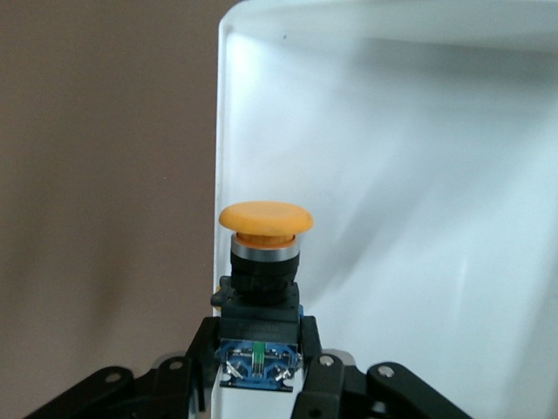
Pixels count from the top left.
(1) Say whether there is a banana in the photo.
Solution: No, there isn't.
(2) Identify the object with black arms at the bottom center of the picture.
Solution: A robot gripper
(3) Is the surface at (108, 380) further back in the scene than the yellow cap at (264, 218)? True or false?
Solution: false
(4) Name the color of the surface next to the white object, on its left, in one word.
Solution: Brown
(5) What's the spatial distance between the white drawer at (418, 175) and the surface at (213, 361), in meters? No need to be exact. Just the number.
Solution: 0.21
